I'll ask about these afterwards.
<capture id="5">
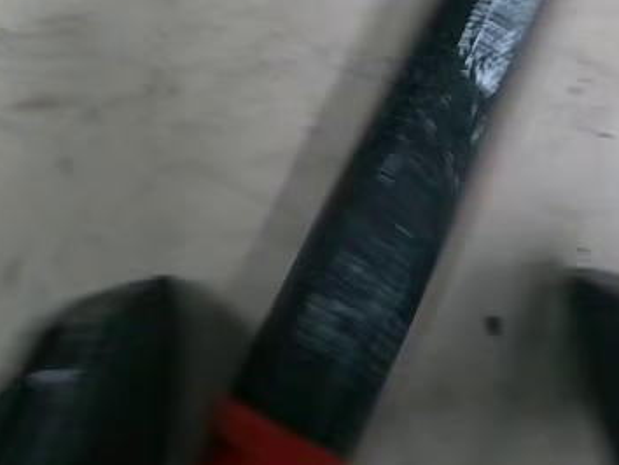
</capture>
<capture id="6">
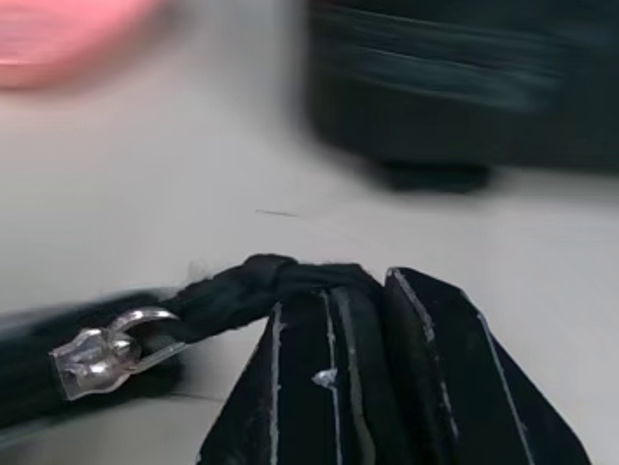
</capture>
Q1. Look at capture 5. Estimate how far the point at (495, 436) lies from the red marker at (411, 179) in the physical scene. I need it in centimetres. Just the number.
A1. 3.7

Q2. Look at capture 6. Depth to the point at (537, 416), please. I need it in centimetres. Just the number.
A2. 6.6

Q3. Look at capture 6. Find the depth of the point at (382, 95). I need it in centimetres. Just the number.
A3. 27.2

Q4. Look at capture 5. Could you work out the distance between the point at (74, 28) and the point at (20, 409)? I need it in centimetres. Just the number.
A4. 7.8

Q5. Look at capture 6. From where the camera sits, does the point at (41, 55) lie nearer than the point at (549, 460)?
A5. nope

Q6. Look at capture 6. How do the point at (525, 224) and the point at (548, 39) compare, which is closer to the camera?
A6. point at (548, 39)

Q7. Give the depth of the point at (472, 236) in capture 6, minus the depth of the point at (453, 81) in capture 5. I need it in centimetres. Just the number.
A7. 21.1

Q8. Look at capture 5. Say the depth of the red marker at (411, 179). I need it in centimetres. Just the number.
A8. 9.6

